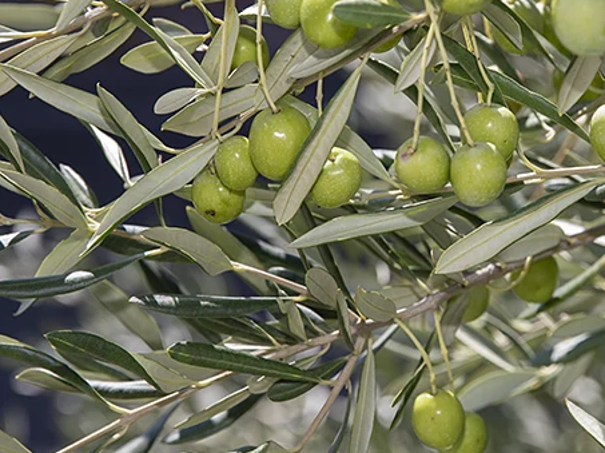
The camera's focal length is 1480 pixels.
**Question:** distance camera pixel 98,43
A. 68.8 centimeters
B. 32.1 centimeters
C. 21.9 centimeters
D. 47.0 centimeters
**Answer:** D. 47.0 centimeters

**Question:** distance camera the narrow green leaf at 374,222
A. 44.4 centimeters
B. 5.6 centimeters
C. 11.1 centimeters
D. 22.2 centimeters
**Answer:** A. 44.4 centimeters

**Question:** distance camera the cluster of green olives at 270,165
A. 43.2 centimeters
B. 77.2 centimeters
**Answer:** A. 43.2 centimeters

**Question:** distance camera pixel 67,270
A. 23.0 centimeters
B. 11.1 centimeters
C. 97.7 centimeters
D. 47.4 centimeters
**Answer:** D. 47.4 centimeters

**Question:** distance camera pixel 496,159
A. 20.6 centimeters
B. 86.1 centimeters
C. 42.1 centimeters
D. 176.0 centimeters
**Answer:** C. 42.1 centimeters

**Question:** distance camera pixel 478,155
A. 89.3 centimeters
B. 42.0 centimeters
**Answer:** B. 42.0 centimeters

